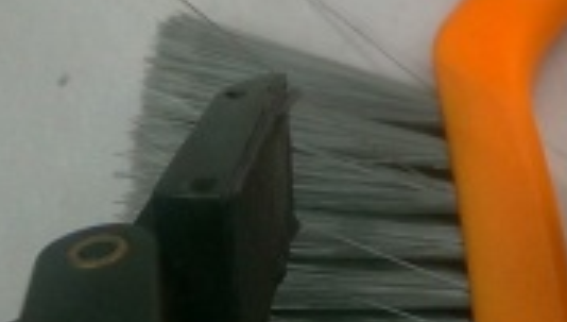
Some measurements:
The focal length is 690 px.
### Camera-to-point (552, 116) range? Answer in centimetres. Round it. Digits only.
13

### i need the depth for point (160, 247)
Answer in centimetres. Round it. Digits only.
7

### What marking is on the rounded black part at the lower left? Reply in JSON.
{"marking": "ring outline", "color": "tan"}

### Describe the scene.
A brush with grey bristles and an orange handle lies on a pale surface. A black gripper finger reaches in from the lower left, in front of the bristles. The image is slightly blurry.

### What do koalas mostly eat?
Koalas mostly eat eucalyptus leaves.

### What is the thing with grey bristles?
A brush

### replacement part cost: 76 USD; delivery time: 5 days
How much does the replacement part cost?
76 USD

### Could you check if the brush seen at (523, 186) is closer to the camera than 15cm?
yes

